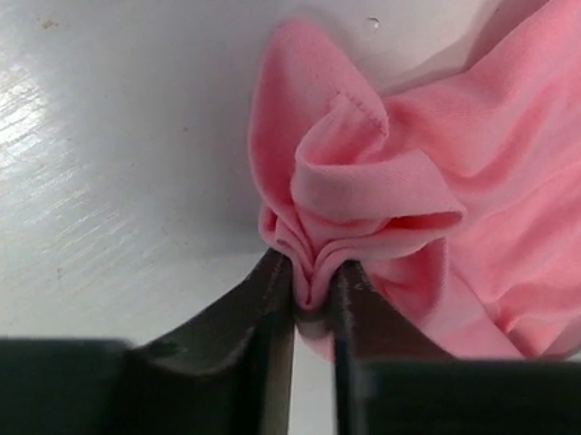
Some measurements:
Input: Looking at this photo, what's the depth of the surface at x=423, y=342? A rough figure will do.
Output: 8cm.
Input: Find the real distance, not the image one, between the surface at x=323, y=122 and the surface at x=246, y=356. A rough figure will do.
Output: 6cm.
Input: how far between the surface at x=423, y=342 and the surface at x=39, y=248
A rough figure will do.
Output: 9cm.
